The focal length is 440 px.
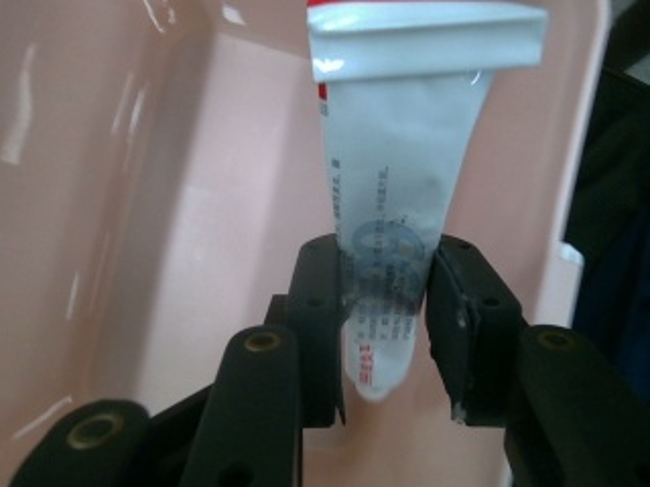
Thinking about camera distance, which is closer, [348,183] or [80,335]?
[348,183]

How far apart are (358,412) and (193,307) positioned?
4.16 inches

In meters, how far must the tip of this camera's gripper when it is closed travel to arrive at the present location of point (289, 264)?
0.13

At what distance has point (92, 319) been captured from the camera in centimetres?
22.2

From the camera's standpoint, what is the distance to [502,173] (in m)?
0.16

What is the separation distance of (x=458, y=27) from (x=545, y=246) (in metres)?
0.08

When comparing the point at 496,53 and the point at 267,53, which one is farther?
the point at 267,53

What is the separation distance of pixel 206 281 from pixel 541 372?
7.59 inches

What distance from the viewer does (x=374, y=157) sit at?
0.08 meters

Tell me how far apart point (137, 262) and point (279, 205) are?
0.08m

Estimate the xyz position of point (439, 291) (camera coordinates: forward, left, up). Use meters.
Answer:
(0.093, -0.024, -0.010)

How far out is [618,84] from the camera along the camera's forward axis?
0.33m

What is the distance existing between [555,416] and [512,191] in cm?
10.6

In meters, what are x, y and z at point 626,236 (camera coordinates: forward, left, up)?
(0.316, -0.224, 0.005)

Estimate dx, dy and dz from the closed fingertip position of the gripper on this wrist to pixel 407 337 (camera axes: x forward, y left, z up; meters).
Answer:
(0.001, -0.007, -0.017)

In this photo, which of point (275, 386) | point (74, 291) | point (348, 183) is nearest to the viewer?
point (275, 386)

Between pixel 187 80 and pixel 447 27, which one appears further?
pixel 187 80

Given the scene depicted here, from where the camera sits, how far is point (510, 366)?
7.6 centimetres

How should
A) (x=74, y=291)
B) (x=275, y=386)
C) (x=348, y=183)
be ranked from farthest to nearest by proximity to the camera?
(x=74, y=291), (x=348, y=183), (x=275, y=386)

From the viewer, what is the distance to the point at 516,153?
150mm

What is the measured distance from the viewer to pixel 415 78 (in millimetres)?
71

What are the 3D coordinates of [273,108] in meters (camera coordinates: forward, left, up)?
(0.235, 0.027, 0.071)

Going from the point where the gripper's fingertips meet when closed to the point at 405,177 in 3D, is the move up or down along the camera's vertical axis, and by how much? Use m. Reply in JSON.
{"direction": "up", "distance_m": 0.020}

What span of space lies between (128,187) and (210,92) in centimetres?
6.4

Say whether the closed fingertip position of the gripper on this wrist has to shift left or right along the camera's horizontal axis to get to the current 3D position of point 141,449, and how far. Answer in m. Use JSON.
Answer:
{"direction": "left", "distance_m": 0.038}

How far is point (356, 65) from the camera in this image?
0.225 ft

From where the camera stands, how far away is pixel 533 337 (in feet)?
0.23
